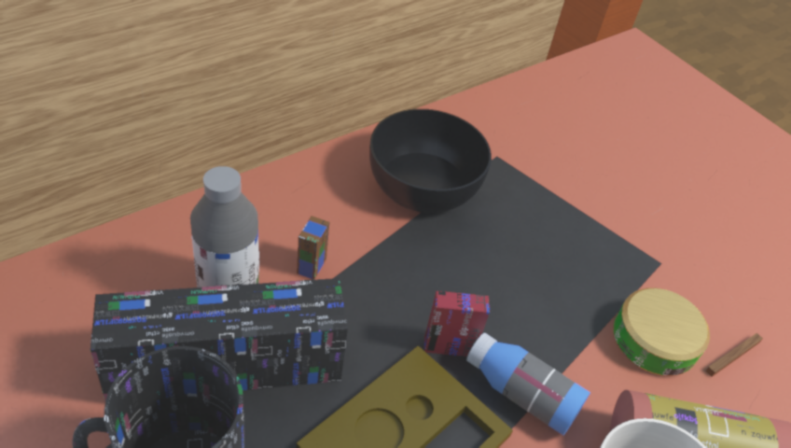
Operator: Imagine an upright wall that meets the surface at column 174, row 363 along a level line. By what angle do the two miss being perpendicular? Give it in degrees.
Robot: 90
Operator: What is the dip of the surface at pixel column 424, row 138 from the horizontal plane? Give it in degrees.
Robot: 63
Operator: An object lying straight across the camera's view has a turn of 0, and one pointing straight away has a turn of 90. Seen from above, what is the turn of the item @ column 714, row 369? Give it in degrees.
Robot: 35
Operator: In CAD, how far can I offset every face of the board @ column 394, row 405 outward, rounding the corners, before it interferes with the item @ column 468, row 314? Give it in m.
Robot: 0.005
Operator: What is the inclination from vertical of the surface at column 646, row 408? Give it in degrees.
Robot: 85
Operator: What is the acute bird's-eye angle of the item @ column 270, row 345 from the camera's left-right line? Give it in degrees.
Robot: 10
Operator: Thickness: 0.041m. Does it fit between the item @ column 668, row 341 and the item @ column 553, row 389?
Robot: Yes
